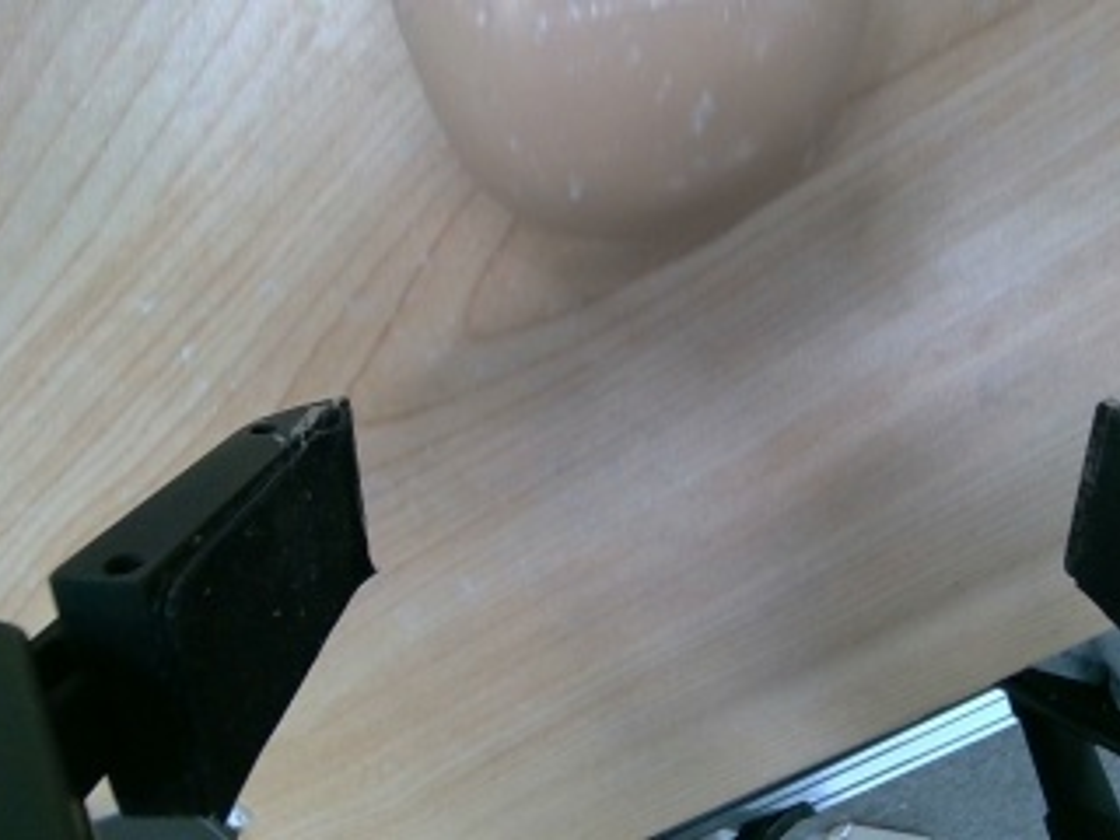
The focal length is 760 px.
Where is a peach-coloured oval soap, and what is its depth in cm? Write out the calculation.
Position in the image: (635, 113)
Endpoints: (442, 119), (831, 119)
Size in pixels = 831 - 442 = 389 px
Actual size ≈ 4.8 cm
Distance from the camera = focal length * actual size / size in pixels = 760 * 4.8 / 389 = 9.4 cm
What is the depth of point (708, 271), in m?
0.12
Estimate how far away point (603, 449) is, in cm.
13.7
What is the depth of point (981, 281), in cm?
12.1
